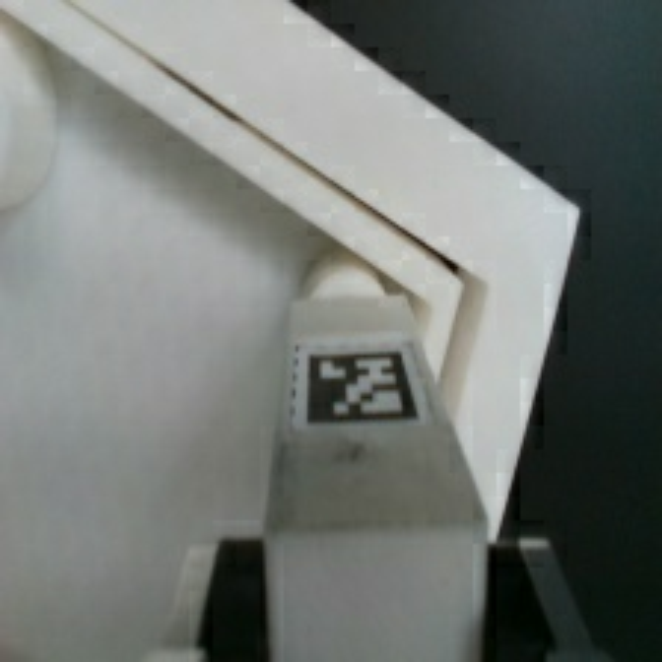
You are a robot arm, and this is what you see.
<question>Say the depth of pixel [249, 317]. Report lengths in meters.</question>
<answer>0.159 meters</answer>
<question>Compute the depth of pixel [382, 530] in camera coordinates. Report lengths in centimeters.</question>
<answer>6.8 centimeters</answer>
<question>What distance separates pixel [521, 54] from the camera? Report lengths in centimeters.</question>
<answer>15.3 centimeters</answer>
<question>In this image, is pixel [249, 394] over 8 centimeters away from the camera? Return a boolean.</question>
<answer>true</answer>
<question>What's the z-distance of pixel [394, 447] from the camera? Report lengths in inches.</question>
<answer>3.1 inches</answer>
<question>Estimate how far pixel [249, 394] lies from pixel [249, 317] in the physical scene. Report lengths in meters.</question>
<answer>0.015 meters</answer>
